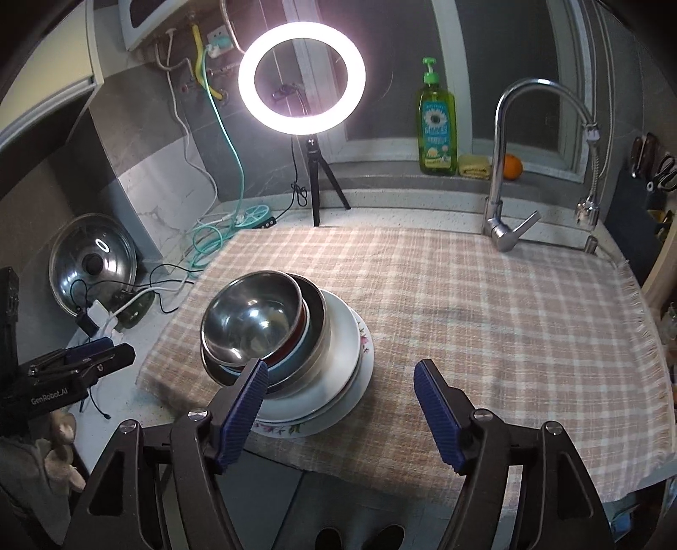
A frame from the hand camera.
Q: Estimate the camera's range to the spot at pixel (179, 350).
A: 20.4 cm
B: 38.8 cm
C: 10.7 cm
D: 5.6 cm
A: B
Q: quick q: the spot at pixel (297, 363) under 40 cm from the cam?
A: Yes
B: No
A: A
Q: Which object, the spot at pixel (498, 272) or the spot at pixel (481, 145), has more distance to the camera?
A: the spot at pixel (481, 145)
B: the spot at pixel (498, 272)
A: A
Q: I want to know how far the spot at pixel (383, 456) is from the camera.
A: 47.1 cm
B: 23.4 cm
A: B
